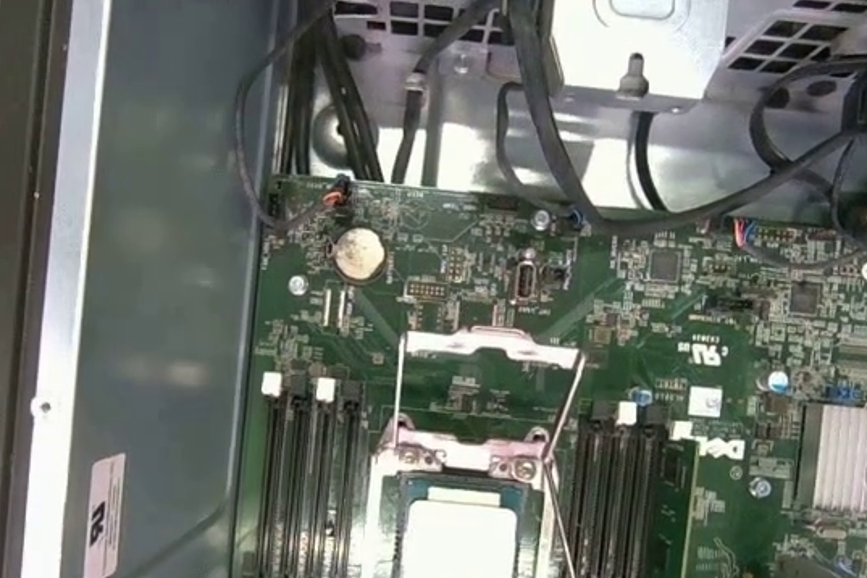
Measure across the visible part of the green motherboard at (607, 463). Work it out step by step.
Actual size ≈ 23.1 cm
Edges: (244, 433), (820, 482)
Size in the image = sqrt((820 - 244)^2 + (482 - 433)^2) = 578 px
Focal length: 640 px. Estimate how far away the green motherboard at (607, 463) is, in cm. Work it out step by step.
Depth = focal length * actual size / size in the image = 640 * 23.1 / 578 = 25.6 cm
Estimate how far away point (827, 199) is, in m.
0.26
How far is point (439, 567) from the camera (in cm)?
25.5
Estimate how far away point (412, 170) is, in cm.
27.3
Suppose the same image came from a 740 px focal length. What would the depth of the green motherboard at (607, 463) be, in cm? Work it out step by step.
Depth = focal length * actual size / size in the image = 740 * 23.1 / 578 = 29.6 cm
